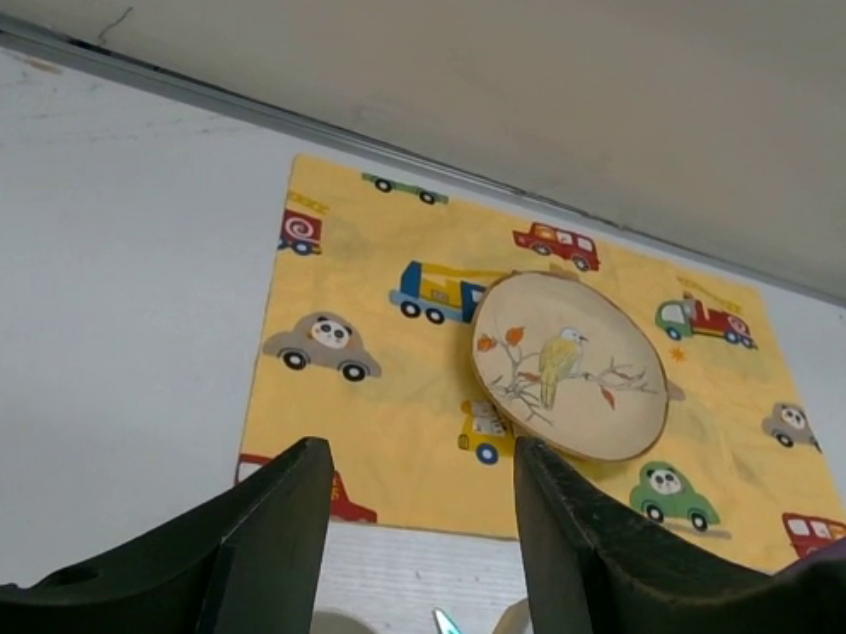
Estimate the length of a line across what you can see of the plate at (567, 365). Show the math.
Physical size ≈ 19.2 cm
Edge pixels: (478, 312), (664, 420)
Size in pixels = √((664 − 478)² + (420 − 312)²) = 215 px
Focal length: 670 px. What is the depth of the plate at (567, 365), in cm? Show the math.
Depth = focal length × physical size / size in pixels = 670 × 19.2 / 215 = 59.8 cm
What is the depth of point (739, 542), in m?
0.568
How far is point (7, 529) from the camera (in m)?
0.375
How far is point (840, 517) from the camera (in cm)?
63.3
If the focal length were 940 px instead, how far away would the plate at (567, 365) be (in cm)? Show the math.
Depth = focal length × physical size / size in pixels = 940 × 19.2 / 215 = 83.9 cm
